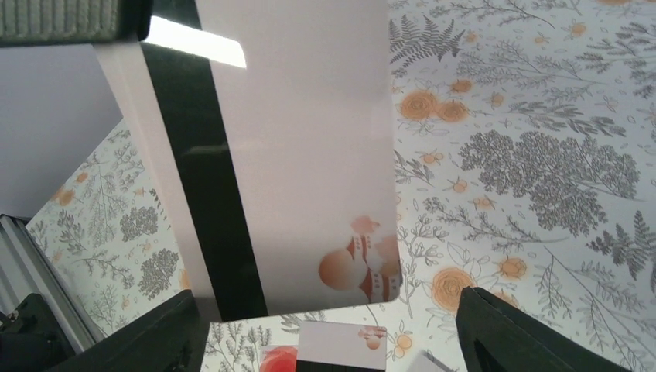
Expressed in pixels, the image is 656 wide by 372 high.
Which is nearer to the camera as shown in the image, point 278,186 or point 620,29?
point 278,186

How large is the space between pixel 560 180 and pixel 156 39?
0.36 metres

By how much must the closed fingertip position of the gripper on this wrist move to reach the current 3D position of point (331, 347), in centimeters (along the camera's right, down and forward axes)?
(0.0, 11.7, 22.0)

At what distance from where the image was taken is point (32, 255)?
1.647ft

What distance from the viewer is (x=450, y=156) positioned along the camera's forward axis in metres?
0.36

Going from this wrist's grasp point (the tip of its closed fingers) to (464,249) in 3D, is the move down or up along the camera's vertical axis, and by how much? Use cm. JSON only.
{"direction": "down", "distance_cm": 2.4}

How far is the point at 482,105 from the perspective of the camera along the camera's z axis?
381mm

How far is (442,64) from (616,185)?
23.2cm

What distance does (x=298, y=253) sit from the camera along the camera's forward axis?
0.260 ft

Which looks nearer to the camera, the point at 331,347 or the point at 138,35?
the point at 138,35

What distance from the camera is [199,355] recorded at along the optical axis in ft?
0.30

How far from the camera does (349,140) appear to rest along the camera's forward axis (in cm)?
7.0

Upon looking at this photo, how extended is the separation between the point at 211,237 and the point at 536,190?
0.34 meters

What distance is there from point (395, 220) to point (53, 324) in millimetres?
528

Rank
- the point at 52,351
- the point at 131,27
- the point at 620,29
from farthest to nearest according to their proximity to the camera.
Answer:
the point at 52,351
the point at 620,29
the point at 131,27

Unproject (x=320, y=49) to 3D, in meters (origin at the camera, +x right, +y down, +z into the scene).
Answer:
(-0.002, -0.027, 0.064)

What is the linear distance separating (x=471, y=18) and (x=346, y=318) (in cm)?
41.4

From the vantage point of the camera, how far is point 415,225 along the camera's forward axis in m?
0.34

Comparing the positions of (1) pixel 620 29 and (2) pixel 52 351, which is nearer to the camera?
(1) pixel 620 29

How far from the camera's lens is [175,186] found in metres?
0.07

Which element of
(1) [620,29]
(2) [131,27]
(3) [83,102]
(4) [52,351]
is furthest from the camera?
(3) [83,102]

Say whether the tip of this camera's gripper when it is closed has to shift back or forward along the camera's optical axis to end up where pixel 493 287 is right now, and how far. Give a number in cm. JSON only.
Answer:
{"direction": "forward", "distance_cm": 20.1}

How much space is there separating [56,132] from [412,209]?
61.8 centimetres

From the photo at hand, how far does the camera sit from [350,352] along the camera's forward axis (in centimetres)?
30.9

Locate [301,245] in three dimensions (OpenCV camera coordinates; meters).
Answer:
(-0.007, 0.013, 0.078)

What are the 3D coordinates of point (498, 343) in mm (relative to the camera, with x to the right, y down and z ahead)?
(38, 35, 75)

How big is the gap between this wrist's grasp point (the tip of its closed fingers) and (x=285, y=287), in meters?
0.02
